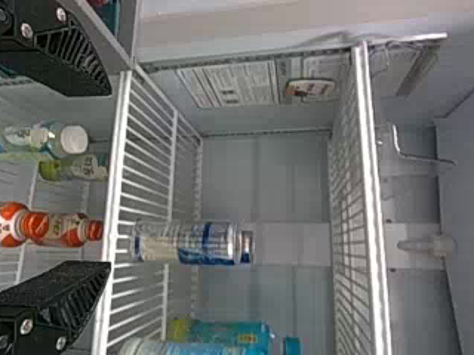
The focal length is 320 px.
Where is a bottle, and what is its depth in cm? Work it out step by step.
Position in the image: (46, 141)
Edge pixels: (26, 125), (27, 158)
Span in the image = sqrt((27 - 26)**2 + (158 - 125)**2) = 33 px
Real span ~ 4.9 cm
Depth = focal length * real span / span in the image = 320 * 4.9 / 33 = 47.5 cm
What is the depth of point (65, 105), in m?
0.582
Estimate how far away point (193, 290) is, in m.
0.657
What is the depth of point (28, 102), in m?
0.579
